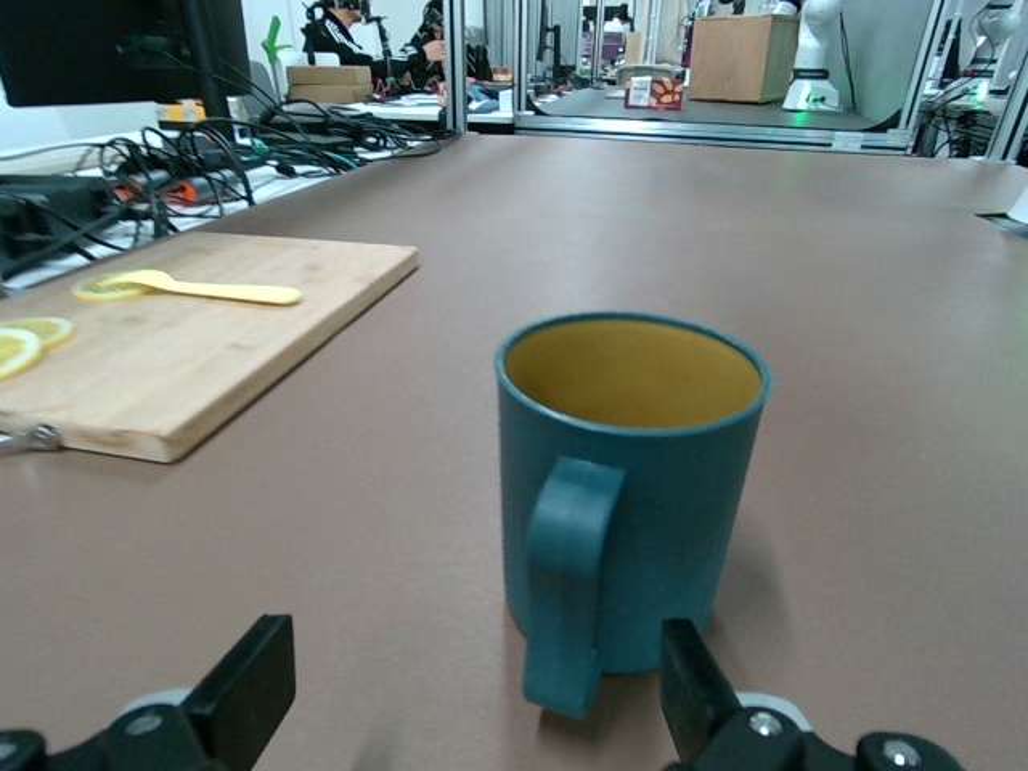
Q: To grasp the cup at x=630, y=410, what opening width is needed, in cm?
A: 6.8 centimetres
